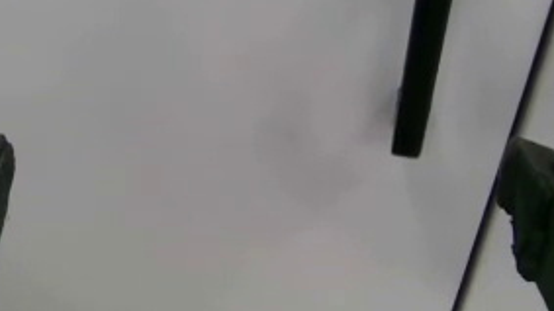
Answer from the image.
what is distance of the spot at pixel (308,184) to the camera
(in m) 0.270 metres
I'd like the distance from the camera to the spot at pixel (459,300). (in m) 0.294 metres
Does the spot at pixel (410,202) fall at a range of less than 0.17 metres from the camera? nope
